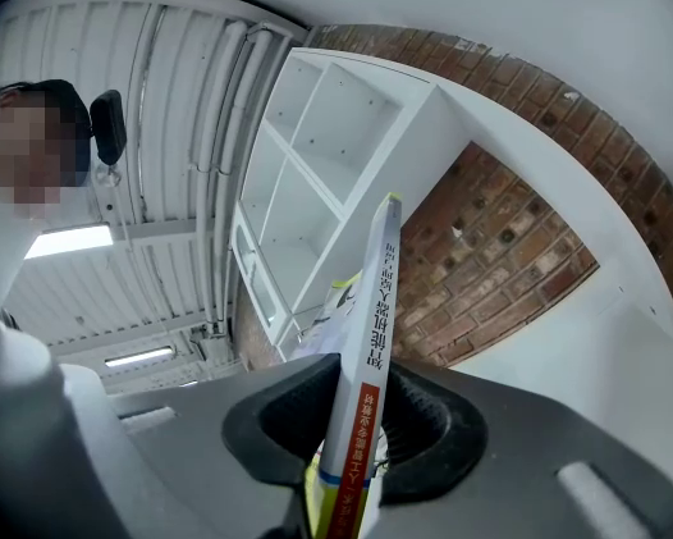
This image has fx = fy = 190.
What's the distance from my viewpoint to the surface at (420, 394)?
6.7 cm.

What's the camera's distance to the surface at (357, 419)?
7.2 cm.

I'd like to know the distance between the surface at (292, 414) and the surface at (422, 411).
5.2 cm.

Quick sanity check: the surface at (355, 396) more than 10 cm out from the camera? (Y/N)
N.

